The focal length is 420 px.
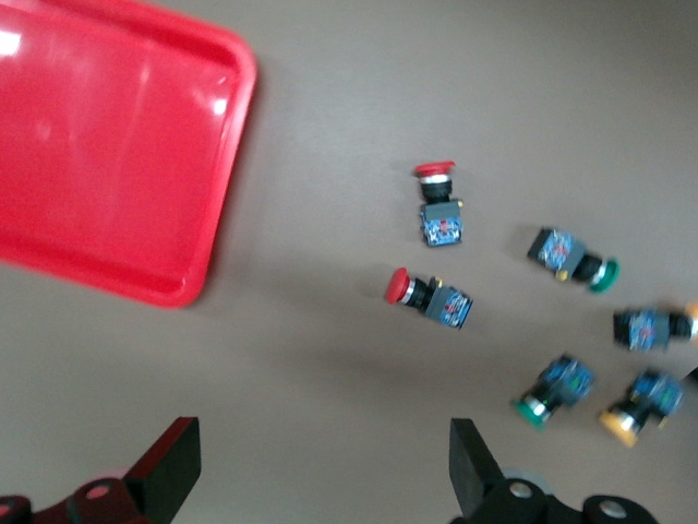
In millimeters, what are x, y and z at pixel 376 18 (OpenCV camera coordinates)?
(23, -235, 397)

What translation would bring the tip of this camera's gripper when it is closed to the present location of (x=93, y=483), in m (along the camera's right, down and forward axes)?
(-0.054, -0.008, -0.060)

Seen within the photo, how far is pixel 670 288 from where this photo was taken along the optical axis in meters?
0.435

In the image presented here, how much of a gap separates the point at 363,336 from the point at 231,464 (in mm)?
206

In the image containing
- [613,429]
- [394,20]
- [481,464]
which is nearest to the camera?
[481,464]

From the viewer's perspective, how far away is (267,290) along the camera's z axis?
0.436 m

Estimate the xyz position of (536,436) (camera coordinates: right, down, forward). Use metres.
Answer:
(0.201, 0.185, 0.459)

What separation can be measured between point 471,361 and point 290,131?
30.0cm

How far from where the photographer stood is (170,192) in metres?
0.419

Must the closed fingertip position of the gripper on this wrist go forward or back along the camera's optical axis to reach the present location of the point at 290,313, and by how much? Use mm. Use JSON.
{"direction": "forward", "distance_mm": 275}

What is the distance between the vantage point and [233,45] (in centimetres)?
37.3

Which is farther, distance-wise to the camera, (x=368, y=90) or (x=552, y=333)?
(x=552, y=333)

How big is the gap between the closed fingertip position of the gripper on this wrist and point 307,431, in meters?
0.319

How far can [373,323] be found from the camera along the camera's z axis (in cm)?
44.1

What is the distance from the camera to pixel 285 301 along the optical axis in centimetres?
43.7

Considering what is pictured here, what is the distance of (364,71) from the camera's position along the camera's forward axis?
1.326 feet

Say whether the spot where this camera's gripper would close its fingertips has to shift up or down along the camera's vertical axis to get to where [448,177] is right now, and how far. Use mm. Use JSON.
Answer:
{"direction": "up", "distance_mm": 146}

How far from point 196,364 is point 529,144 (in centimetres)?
40.8

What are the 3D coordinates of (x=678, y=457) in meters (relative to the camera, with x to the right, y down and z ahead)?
(0.360, 0.211, 0.463)

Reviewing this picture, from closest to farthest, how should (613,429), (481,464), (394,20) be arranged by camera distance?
(481,464)
(394,20)
(613,429)

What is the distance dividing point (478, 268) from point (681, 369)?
9.76 inches

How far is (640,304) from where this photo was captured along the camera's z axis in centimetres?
43.7

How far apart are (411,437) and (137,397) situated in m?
0.299

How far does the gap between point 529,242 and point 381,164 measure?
0.559 ft

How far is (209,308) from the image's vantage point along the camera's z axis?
438 millimetres

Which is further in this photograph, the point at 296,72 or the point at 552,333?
the point at 552,333

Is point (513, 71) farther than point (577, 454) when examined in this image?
No
